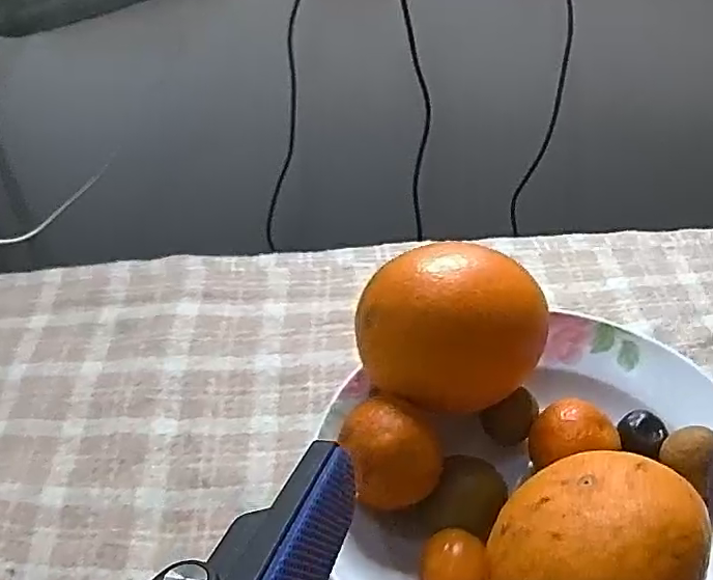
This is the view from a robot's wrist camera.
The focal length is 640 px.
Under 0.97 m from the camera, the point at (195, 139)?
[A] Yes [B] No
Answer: A
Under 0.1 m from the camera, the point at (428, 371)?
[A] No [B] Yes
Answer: A
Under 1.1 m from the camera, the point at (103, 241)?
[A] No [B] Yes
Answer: B
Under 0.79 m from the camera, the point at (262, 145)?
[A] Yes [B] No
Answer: A
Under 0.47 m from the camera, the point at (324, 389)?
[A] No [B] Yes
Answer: B
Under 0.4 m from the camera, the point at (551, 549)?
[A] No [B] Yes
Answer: B
